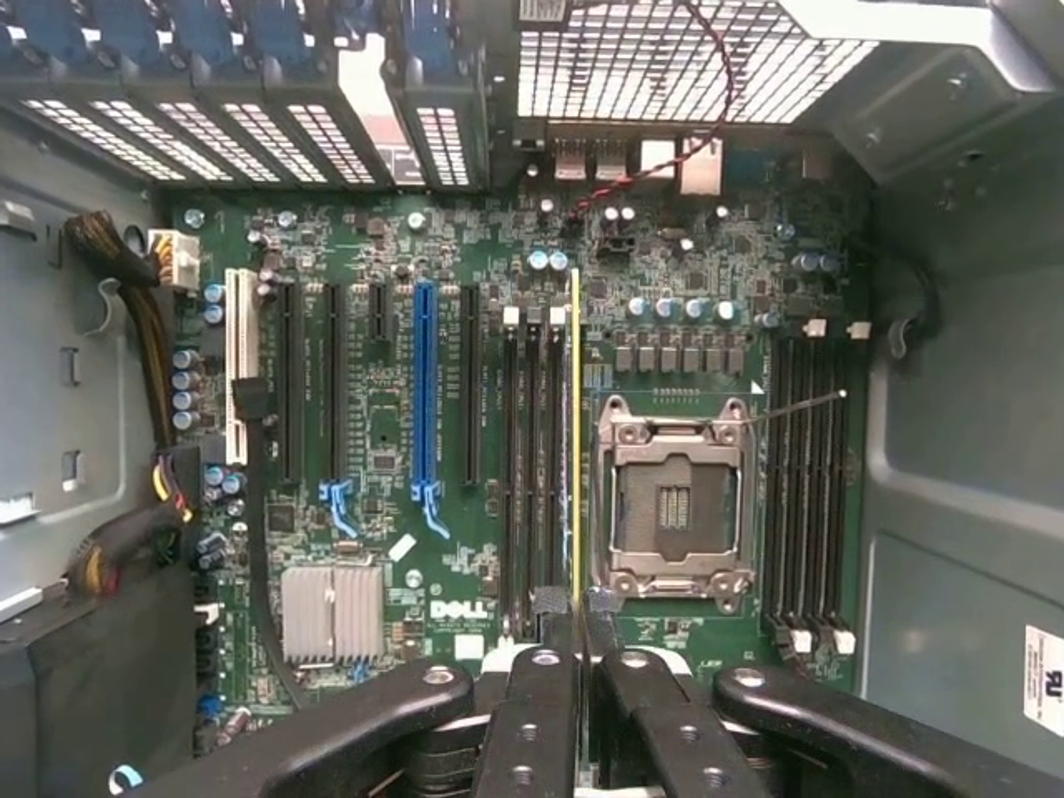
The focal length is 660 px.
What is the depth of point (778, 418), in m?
0.308
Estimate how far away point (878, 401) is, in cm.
30.9
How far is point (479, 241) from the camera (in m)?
0.303
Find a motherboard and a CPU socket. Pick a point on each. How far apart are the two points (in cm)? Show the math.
Motherboard: at (529, 394), depth: about 30.5 cm
CPU socket: at (674, 477), depth: about 30.8 cm
Difference in the image plane: about 7.8 cm
Depth difference = 30.8 - 30.5 = 0.3 cm
Total distance = sqrt(difference in the image plane^2 + depth difference^2) = sqrt(7.8^2 + 0.3^2) = 7.8 cm
